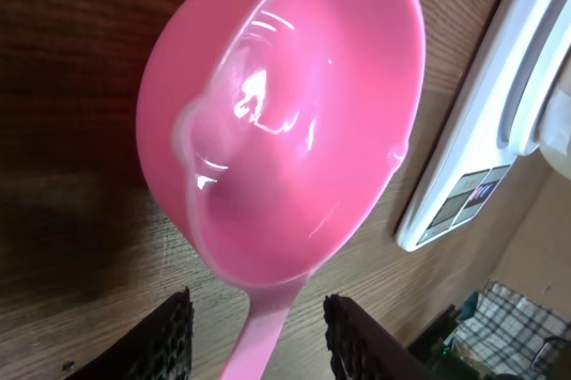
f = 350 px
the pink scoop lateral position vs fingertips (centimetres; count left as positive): -0.6
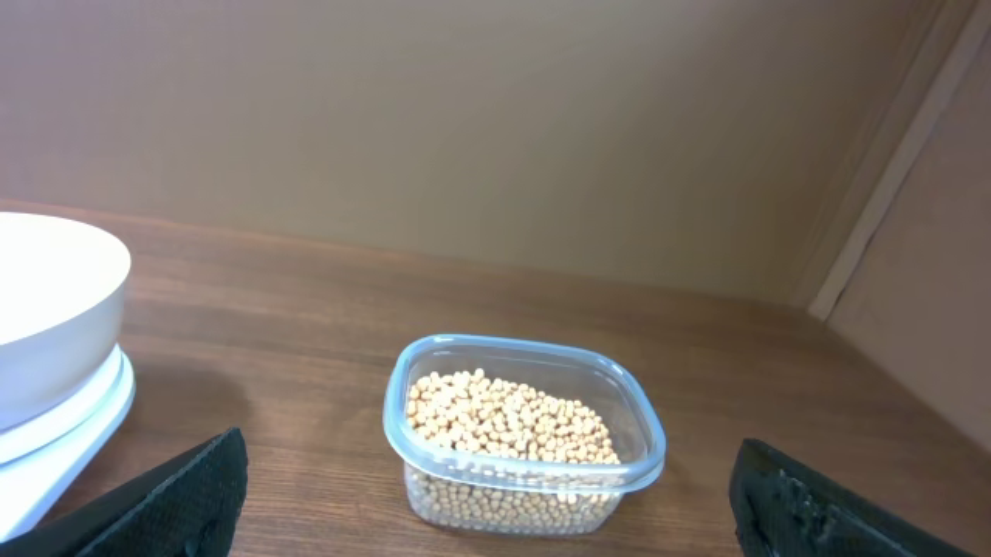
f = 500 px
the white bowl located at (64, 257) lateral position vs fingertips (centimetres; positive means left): 27.9
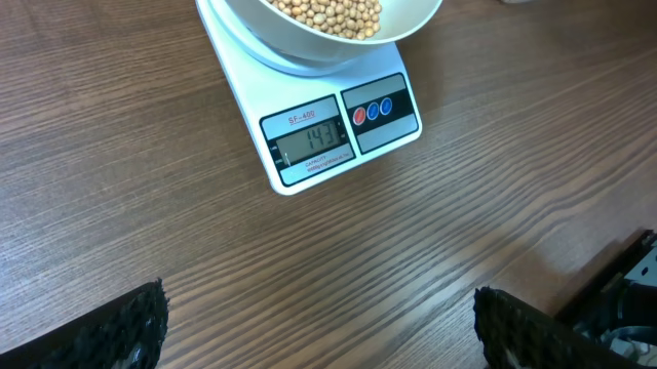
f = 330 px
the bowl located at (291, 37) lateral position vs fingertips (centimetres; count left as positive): 2.1
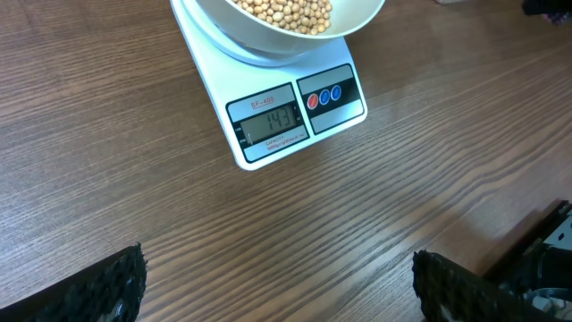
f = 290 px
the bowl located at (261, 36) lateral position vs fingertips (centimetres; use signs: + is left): 1.6
